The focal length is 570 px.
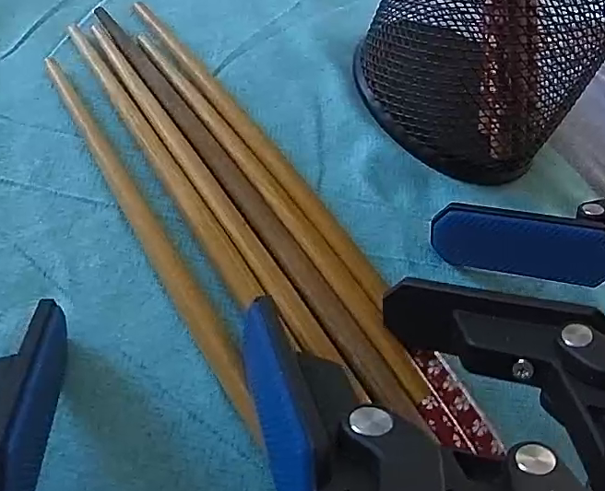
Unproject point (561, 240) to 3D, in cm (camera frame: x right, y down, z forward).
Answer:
(7.0, 0.1, 14.2)

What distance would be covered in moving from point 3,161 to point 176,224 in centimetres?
4.9

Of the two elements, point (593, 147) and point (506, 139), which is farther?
point (593, 147)

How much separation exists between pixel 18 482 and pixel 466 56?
0.494 feet

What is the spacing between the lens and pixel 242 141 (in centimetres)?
15.8

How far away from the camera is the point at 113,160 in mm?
142

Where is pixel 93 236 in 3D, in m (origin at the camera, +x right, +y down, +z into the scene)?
(-0.050, -0.002, 0.130)

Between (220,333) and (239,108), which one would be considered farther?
(239,108)

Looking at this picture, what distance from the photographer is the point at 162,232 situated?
0.136 metres

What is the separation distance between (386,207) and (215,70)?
68 millimetres

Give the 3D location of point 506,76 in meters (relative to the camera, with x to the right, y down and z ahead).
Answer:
(0.062, -0.046, 0.153)

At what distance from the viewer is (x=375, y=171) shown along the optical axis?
170mm

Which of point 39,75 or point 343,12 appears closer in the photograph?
point 39,75

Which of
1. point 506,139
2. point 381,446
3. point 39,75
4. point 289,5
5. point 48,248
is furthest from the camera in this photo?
point 289,5

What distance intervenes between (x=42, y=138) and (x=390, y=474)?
0.121 metres

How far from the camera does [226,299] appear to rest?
0.132m

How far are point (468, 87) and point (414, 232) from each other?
0.148ft

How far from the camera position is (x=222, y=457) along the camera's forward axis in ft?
0.373

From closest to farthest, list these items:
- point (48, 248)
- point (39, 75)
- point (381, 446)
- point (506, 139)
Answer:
point (381, 446) → point (48, 248) → point (39, 75) → point (506, 139)

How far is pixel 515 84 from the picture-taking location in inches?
6.09

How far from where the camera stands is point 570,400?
95 mm

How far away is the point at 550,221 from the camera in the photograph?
0.142m
